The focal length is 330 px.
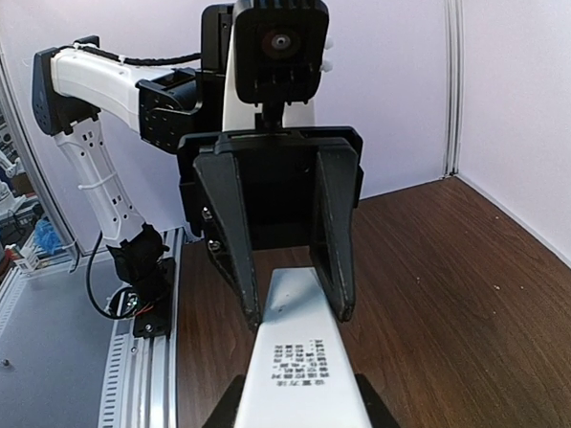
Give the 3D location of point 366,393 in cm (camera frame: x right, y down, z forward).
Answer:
(2.2, 4.8, 7.7)

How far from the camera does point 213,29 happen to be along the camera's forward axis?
0.674 ft

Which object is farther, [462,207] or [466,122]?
[466,122]

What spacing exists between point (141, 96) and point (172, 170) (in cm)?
44.7

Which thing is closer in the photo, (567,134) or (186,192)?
(186,192)

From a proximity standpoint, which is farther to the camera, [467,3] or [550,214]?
[467,3]

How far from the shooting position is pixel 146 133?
271 millimetres

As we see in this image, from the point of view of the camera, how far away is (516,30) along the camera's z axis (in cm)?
45.4

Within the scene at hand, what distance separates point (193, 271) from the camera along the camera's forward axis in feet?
2.018

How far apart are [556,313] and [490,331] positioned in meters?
0.132

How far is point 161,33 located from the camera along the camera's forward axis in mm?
526

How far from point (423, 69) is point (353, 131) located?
0.642 meters

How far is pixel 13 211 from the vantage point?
38.38 inches

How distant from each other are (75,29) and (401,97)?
725mm

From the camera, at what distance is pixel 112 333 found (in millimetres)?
493

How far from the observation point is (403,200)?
709 mm

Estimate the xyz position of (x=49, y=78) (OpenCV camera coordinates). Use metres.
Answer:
(-0.291, -0.166, 0.301)

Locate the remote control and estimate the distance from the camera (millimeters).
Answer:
[304,371], 75 millimeters
